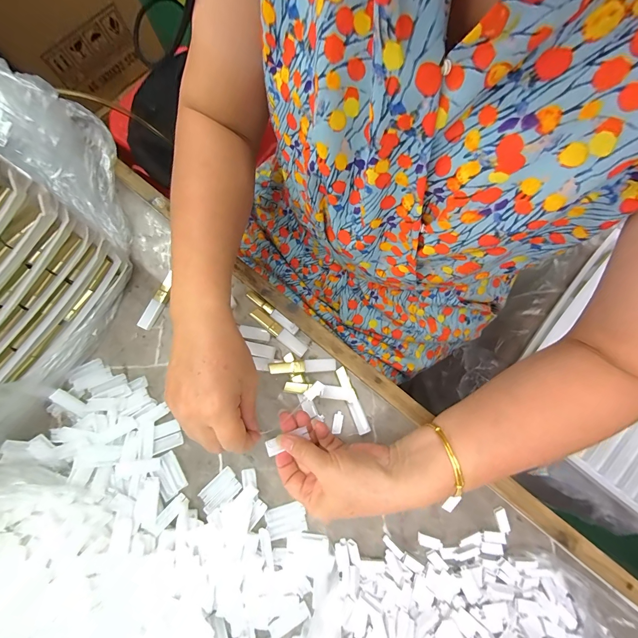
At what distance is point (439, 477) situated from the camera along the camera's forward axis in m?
0.24

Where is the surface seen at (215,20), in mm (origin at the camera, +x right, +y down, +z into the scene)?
(-77, -224, 233)

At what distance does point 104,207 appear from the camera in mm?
375

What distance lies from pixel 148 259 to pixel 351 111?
0.31m

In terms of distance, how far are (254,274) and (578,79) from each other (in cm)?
29.8

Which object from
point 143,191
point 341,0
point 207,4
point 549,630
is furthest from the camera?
point 143,191

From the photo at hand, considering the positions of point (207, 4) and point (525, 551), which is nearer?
point (207, 4)

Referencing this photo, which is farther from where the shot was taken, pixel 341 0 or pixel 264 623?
pixel 264 623

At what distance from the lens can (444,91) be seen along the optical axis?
17.2 centimetres

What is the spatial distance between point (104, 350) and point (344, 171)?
337mm

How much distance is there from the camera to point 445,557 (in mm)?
319

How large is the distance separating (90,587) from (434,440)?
335 mm

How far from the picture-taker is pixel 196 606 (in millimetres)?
293

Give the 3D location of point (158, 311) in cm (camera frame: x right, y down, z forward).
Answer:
(-19.2, -0.9, 37.1)

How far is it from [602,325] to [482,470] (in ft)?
0.47

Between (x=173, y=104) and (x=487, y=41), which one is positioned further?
(x=173, y=104)

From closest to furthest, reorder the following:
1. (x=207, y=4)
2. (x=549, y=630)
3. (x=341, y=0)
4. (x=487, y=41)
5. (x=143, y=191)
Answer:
(x=487, y=41), (x=341, y=0), (x=207, y=4), (x=549, y=630), (x=143, y=191)

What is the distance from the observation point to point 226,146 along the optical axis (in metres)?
0.29

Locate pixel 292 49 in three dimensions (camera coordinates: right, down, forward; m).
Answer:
(-0.018, -0.187, 0.216)

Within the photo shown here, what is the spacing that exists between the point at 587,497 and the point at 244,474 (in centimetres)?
54.2

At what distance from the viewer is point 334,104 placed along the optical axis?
204 millimetres

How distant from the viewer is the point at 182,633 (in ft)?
0.96

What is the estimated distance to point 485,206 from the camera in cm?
20.1
